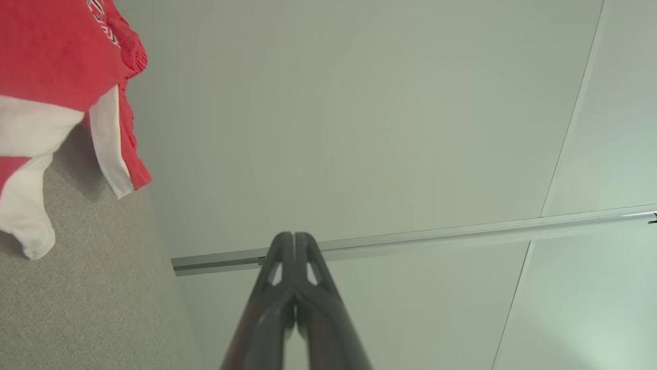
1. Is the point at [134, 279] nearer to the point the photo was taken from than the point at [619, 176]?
yes
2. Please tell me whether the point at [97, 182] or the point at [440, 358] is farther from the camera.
the point at [440, 358]
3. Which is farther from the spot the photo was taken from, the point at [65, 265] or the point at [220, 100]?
the point at [220, 100]
